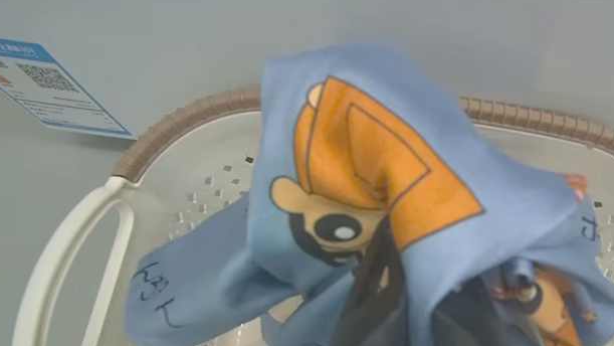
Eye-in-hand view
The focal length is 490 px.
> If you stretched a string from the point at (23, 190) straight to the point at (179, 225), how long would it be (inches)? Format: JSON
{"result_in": 6.6}
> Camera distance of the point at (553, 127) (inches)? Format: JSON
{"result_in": 9.6}
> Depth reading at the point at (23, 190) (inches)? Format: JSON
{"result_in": 16.0}
